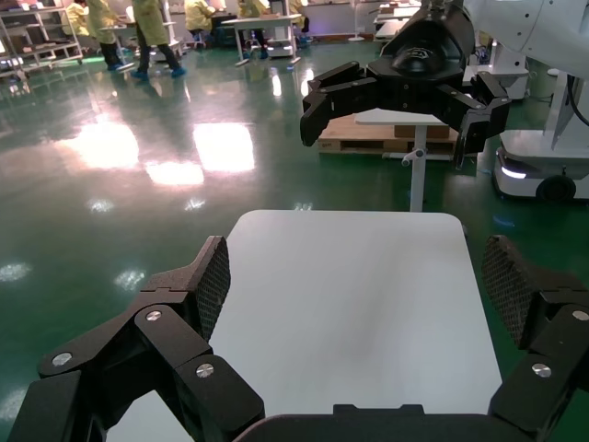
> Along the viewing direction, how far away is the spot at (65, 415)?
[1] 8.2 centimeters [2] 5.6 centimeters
1
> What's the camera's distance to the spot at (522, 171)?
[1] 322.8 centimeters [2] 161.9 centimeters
2
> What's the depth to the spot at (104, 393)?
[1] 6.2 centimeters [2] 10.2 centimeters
2
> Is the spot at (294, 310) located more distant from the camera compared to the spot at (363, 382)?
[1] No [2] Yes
2
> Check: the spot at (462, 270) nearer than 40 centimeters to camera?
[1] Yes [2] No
2
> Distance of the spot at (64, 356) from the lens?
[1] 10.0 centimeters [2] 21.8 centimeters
1
